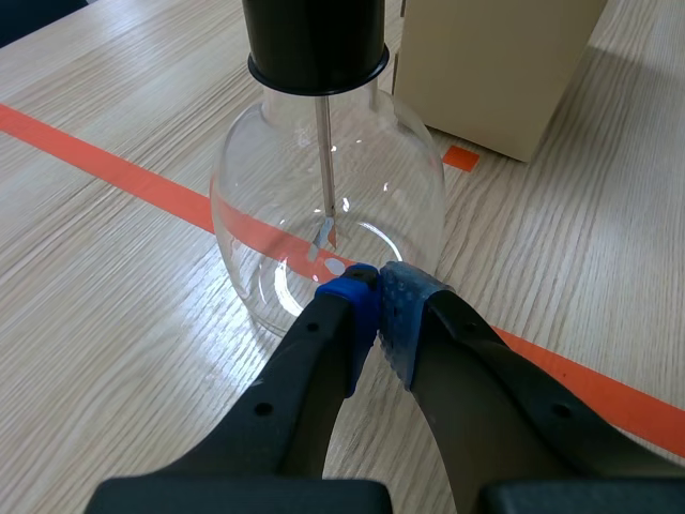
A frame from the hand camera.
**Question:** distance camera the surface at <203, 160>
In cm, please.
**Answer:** ~26.5 centimetres

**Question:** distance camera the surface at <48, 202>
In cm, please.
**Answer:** ~24.5 centimetres

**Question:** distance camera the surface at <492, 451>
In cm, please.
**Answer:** ~7.6 centimetres

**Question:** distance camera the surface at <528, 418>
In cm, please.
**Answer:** ~6.6 centimetres

